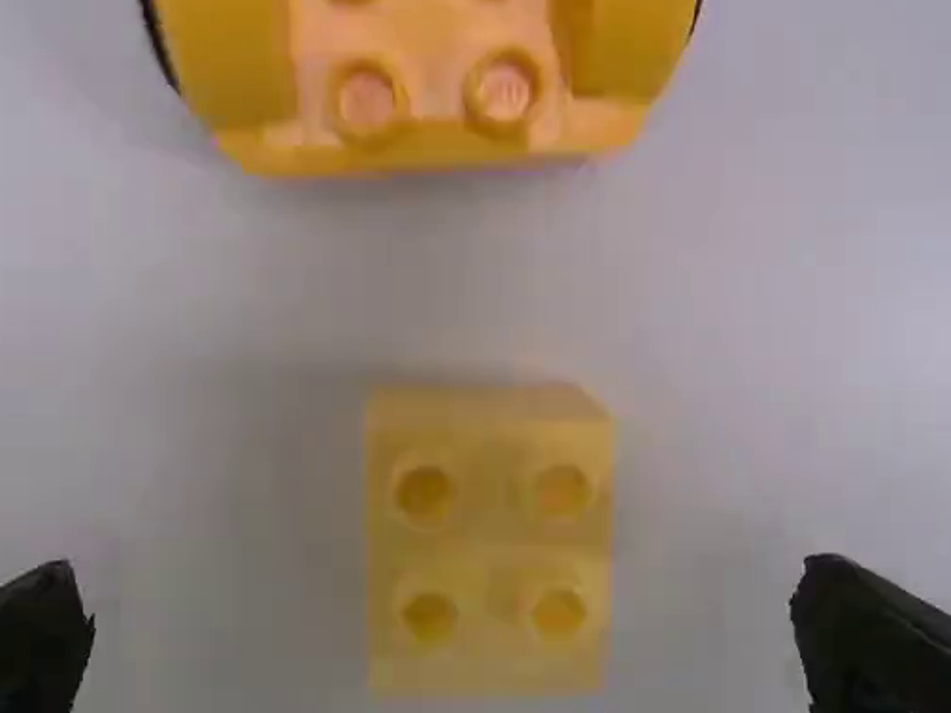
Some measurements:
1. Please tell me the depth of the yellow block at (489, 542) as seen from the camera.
About 93 mm
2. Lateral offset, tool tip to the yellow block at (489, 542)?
Right: 6 mm
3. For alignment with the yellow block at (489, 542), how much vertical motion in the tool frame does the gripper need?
Up: 8 mm
